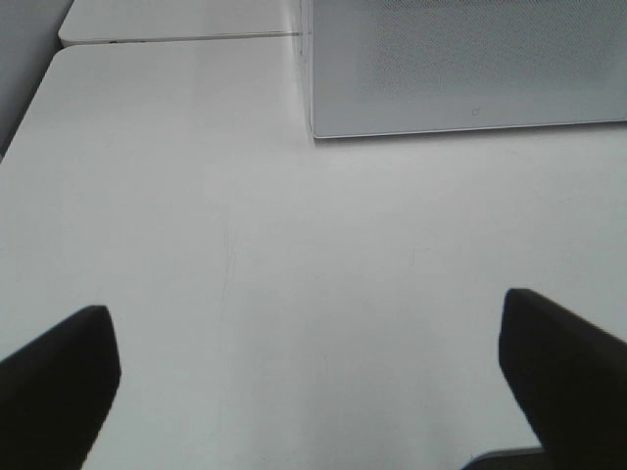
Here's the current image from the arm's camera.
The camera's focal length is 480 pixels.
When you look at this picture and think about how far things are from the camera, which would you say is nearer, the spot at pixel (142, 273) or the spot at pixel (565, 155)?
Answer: The spot at pixel (142, 273).
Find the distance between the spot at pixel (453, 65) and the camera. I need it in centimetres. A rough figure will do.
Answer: 46 cm.
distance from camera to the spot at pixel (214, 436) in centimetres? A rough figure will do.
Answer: 33 cm.
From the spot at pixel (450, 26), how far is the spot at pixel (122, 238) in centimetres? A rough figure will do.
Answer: 35 cm.
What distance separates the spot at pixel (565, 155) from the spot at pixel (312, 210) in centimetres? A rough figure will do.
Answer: 27 cm.
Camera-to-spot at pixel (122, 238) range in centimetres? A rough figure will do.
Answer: 45 cm.
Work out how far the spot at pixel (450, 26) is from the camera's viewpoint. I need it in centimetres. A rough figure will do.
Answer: 43 cm.
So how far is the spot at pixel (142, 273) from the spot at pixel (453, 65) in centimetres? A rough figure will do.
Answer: 34 cm.
